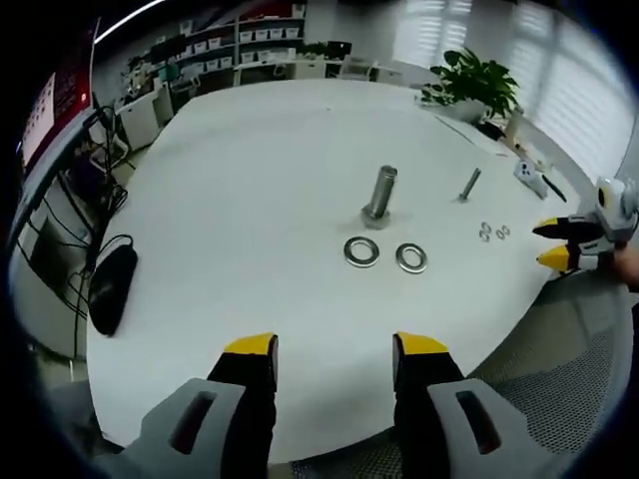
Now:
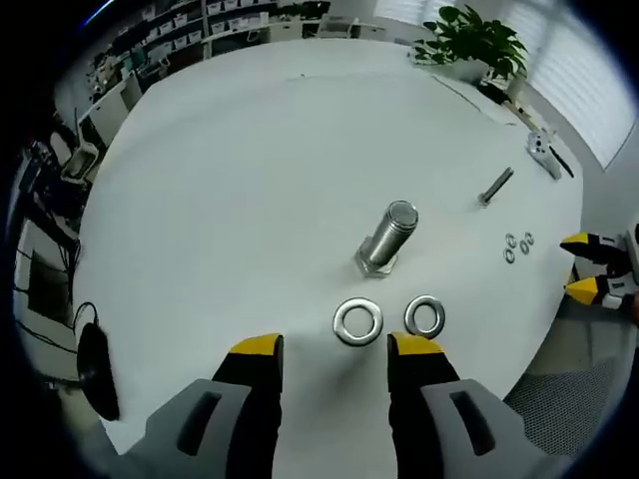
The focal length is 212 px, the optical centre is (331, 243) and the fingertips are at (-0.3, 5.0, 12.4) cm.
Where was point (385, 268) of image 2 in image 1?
[382, 221]
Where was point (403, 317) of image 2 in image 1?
[395, 253]
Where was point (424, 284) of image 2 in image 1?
[412, 237]
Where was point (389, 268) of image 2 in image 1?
[385, 220]
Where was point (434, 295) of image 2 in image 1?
[420, 245]
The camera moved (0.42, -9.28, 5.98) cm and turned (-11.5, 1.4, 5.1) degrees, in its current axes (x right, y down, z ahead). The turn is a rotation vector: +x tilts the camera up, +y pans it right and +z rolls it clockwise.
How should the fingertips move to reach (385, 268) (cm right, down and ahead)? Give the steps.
Same point in image 1: (382, 221)
Lens distortion: small
Without the rotation = (382, 221) rotated by (11.5, -1.4, -5.1) degrees = (374, 172)
Parallax in y = 172 - 268 = -96 px
Pixels from centre = 172 - 243 = -71 px
Depth = (focal length × move down - pixels from centre × move ahead) / parallax = (212 × (-9.28) - (-71) × 5.98) / (-96) = (-1967.36 - (-424.58)) / (-96) = -1542.78 / (-96) = 16.1 cm
Right of the camera ≈ 4.2 cm
Down from the camera ≈ 2.0 cm
Offset = (right, down, depth) - fingertips = (4.2, 2.0, 16.1) - (-0.3, 5.0, 12.4) = (4.5, -3.0, 3.7) cm
Would the fingertips close on that exact spot? no
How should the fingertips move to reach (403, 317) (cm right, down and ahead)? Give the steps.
Same point in image 1: (395, 253)
Lens distortion: small
Without the rotation = (395, 253) rotated by (11.5, -1.4, -5.1) degrees = (389, 205)
Parallax in y = 205 - 317 = -112 px
Pixels from centre = 205 - 243 = -38 px
Depth = (focal length × move down - pixels from centre × move ahead) / parallax = (212 × (-9.28) - (-38) × 5.98) / (-112) = (-1967.36 - (-227.24)) / (-112) = -1740.12 / (-112) = 15.5 cm
Right of the camera ≈ 5.8 cm
Down from the camera ≈ 6.0 cm
Offset = (right, down, depth) - fingertips = (5.8, 6.0, 15.5) - (-0.3, 5.0, 12.4) = (6.1, 1.0, 3.1) cm
Would the fingertips close on that exact spot? no
